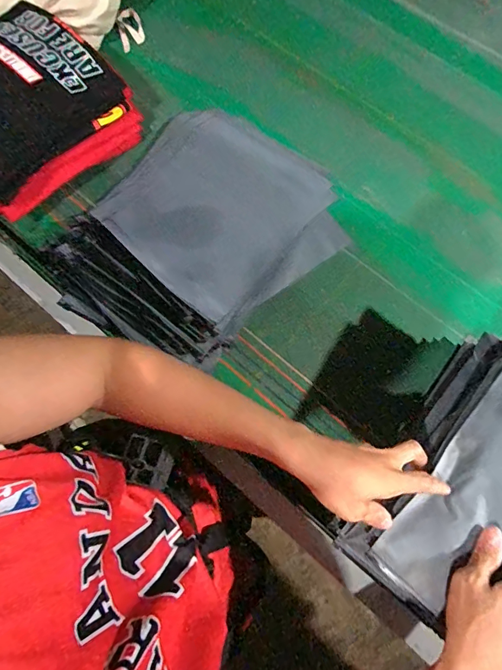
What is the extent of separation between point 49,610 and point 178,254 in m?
0.531

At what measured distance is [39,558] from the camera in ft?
0.825

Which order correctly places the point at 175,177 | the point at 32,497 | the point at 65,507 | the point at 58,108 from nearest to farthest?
the point at 32,497, the point at 65,507, the point at 58,108, the point at 175,177

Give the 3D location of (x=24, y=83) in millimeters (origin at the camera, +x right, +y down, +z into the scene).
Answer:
(-328, -363, 603)

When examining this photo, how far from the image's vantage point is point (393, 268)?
2.344 feet

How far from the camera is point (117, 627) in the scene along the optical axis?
314mm

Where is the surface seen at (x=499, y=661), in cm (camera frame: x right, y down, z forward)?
(20.5, 27.0, 34.4)

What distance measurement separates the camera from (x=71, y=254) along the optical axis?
63.2cm

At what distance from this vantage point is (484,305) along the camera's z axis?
2.239 feet

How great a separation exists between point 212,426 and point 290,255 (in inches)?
15.10

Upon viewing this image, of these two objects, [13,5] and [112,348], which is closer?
[112,348]

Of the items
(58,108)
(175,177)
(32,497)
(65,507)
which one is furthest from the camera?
(175,177)

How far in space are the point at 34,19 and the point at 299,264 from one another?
1.785 feet

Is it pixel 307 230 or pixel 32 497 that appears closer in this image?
pixel 32 497

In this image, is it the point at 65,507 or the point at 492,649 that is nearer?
the point at 65,507

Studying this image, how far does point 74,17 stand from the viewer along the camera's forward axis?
726 millimetres

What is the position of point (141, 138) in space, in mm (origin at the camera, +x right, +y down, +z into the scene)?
(-197, -354, 753)

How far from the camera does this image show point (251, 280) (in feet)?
2.224

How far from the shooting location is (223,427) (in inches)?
15.87

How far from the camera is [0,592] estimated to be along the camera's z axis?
0.719 feet

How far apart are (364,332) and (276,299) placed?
0.148 metres

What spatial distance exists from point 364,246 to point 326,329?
0.573ft

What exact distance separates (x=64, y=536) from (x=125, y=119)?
648 mm
